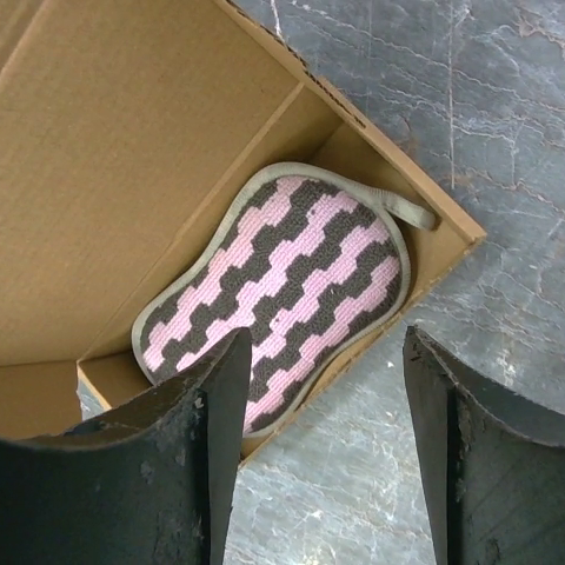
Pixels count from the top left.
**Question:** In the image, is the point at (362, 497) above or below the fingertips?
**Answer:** below

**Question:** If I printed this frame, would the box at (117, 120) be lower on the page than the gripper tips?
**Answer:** no

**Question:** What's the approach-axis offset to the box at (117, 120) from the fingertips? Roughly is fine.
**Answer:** ~0.05 meters

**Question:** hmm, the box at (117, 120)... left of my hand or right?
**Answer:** left

